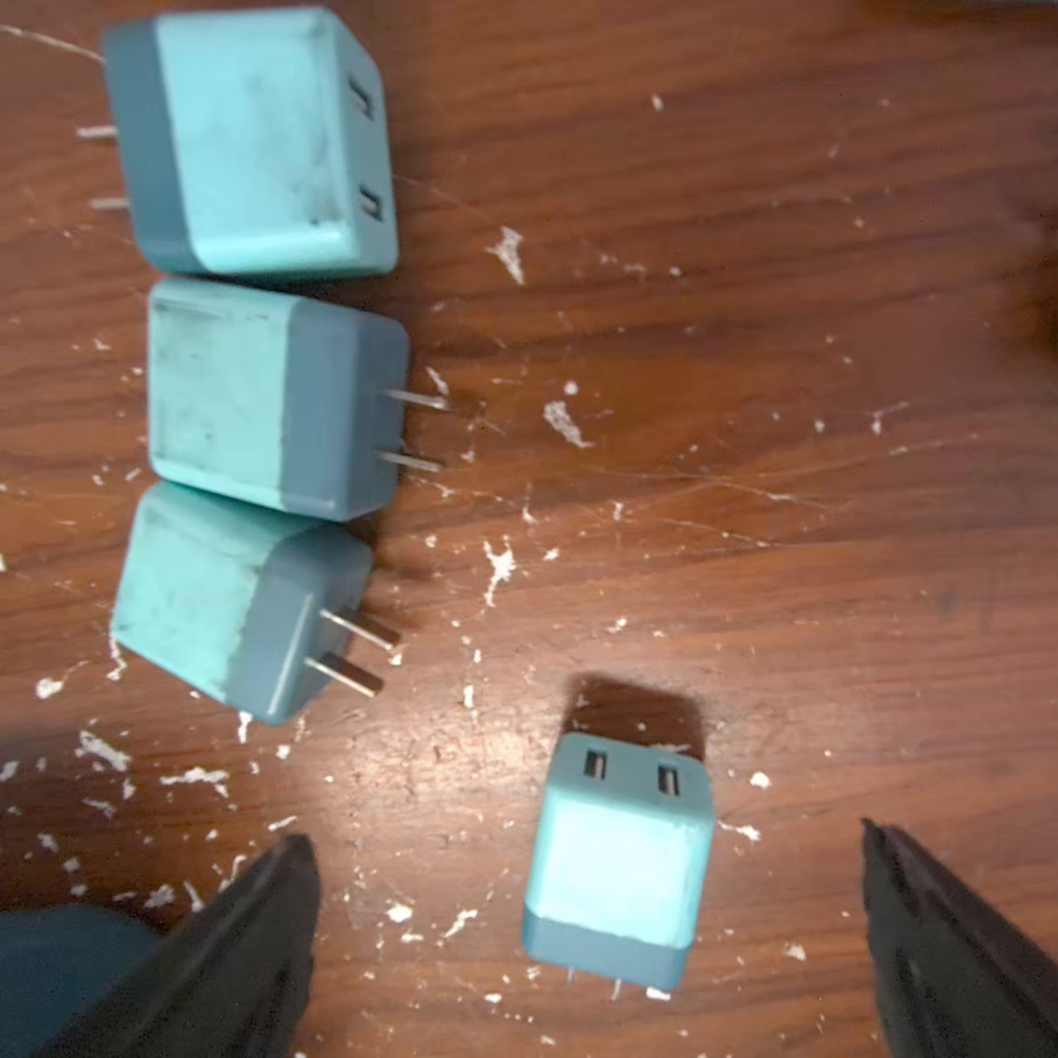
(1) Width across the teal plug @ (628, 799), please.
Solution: about 0.039 meters
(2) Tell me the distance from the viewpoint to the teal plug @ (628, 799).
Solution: about 0.136 meters
